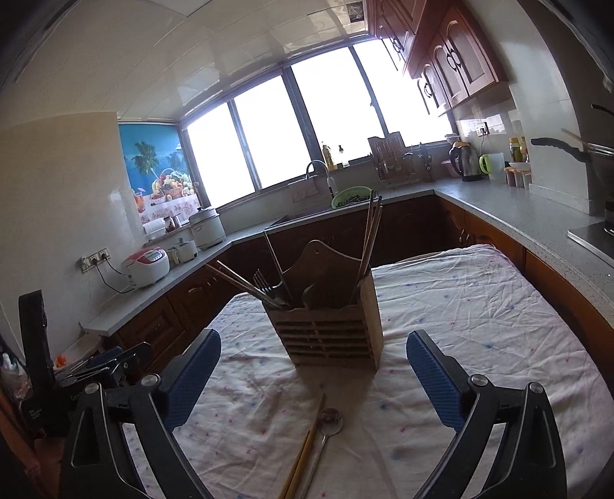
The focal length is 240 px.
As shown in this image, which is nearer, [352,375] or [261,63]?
[352,375]

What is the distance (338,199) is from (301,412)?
5.212 ft

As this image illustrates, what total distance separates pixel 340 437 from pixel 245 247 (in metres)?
1.569

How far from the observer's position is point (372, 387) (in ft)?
0.921

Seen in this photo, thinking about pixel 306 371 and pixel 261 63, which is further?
pixel 261 63

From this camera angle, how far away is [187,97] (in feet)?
5.569

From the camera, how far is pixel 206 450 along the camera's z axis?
0.228m

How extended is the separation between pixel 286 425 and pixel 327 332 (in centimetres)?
14.2

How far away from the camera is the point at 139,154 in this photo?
158.0 centimetres

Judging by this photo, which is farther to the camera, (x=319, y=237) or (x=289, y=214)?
(x=289, y=214)

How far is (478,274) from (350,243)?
107.2 cm

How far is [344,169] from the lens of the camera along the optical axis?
1806 millimetres

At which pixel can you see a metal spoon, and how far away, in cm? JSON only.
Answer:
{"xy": [330, 422], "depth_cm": 23.3}

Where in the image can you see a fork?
(264, 281)

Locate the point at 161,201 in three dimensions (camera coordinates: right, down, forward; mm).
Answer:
(-1415, -586, 1849)

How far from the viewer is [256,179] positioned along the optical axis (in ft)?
7.321

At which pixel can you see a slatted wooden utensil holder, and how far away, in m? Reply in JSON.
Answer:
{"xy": [330, 330], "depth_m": 0.307}

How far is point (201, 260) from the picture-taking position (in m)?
1.404

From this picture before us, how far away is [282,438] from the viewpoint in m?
0.239

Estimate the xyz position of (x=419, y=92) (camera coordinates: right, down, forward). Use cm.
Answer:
(86.6, -137.9, 138.6)
